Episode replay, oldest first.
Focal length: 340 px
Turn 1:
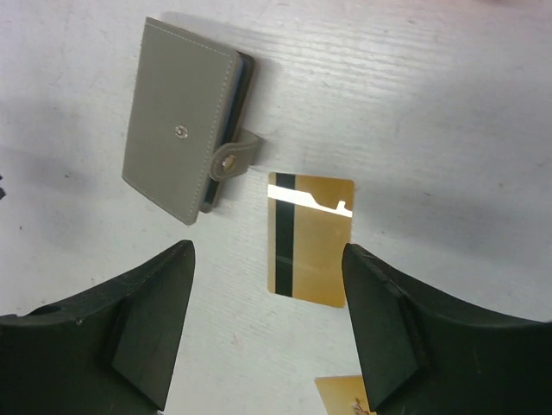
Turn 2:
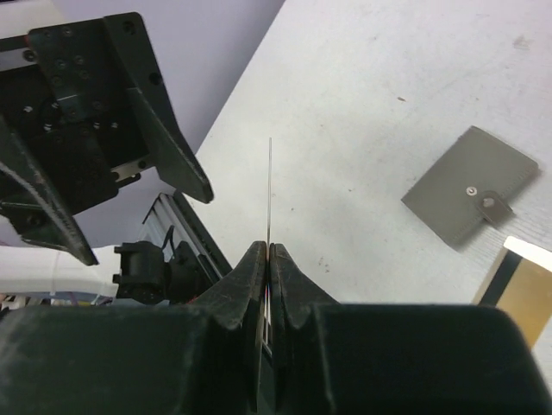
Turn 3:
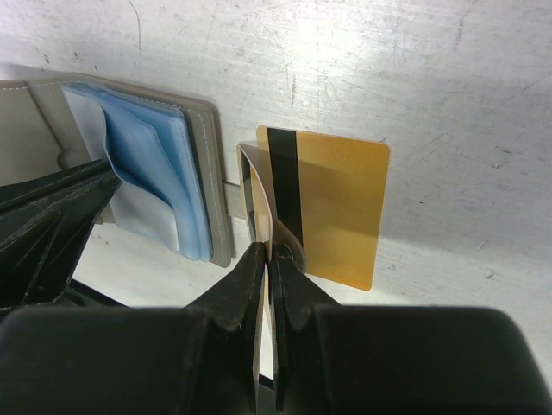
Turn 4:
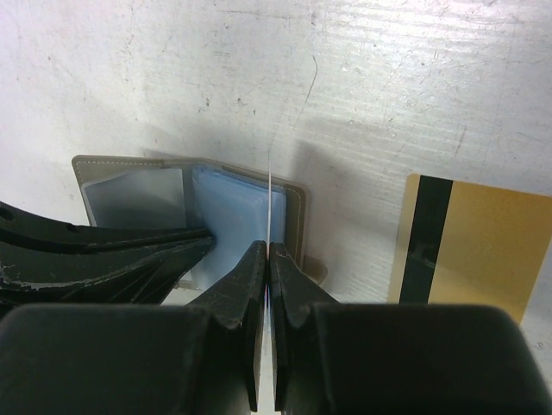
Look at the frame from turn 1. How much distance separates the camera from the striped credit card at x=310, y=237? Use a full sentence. The range from the camera to the striped credit card at x=310, y=237 is 21.4 centimeters.
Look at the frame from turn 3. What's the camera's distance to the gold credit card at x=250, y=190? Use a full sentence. Relative to the camera, the gold credit card at x=250, y=190 sits at a depth of 16.4 centimeters.
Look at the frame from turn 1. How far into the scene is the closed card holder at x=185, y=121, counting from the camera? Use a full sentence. The closed card holder at x=185, y=121 is at a depth of 19.7 centimeters.
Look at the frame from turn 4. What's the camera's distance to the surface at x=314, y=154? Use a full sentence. Along the camera's viewing axis, the surface at x=314, y=154 is 16.7 centimeters out.
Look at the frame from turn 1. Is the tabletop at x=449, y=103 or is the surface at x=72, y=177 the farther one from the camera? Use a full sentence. Between the tabletop at x=449, y=103 and the surface at x=72, y=177, the more distant from the lens is the surface at x=72, y=177.
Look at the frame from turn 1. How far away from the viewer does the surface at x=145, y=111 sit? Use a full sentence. The distance between the camera and the surface at x=145, y=111 comes out to 21.1 centimeters.
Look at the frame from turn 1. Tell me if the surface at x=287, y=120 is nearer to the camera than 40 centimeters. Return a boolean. true
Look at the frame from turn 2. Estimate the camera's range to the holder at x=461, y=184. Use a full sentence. Seen from the camera, the holder at x=461, y=184 lies at a depth of 33.3 centimeters.
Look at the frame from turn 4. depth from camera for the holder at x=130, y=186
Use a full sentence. The holder at x=130, y=186 lies at roughly 20.2 centimeters from the camera.
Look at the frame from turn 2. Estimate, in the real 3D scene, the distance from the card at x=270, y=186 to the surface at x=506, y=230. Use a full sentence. Measured in 3D, the distance from the card at x=270, y=186 to the surface at x=506, y=230 is 33.4 centimeters.
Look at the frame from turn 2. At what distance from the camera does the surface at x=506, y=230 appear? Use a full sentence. The distance between the lens and the surface at x=506, y=230 is 31.0 centimeters.
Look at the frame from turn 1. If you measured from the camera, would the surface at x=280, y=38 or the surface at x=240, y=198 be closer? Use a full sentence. Between the surface at x=280, y=38 and the surface at x=240, y=198, the one closer to the camera is the surface at x=280, y=38.
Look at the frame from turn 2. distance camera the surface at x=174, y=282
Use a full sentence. Measured from the camera, the surface at x=174, y=282 is 56.1 centimeters away.
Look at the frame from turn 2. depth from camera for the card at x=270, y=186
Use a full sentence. The estimated depth of the card at x=270, y=186 from the camera is 55.4 centimeters.
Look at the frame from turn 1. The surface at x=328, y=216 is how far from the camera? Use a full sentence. The picture puts the surface at x=328, y=216 at a depth of 20.6 centimeters.
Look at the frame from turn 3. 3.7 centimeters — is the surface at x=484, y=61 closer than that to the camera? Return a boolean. false
